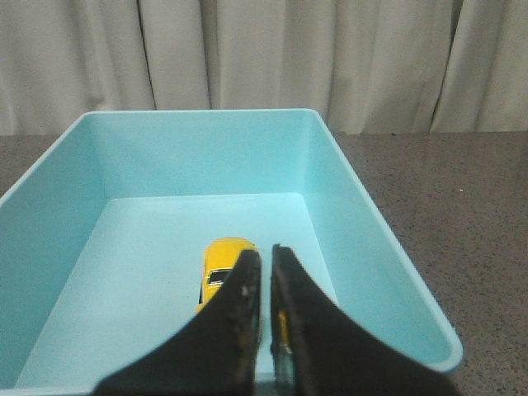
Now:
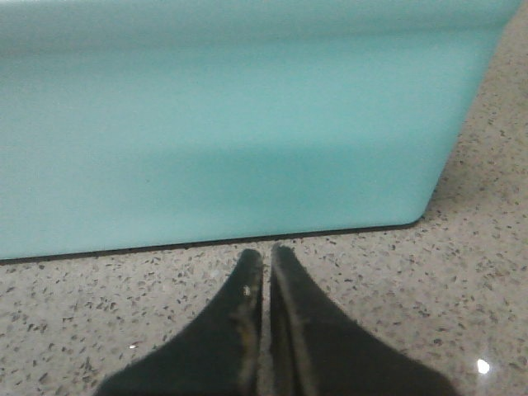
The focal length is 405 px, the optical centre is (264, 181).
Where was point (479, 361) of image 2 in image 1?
out of view
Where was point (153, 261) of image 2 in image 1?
out of view
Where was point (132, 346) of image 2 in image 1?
out of view
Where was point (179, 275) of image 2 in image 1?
out of view
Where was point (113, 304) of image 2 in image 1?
out of view
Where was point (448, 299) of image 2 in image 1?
out of view
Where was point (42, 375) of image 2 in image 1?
out of view
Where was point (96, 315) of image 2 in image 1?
out of view
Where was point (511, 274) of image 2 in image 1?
out of view
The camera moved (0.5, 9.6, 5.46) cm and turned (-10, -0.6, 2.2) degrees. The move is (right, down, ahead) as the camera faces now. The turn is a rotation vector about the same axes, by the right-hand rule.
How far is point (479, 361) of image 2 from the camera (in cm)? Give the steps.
Same point in image 1: out of view, so can't triangulate
Depth ≈ 13.5 cm
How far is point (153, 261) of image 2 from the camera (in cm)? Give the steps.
Same point in image 1: out of view, so can't triangulate
Depth ≈ 17.1 cm
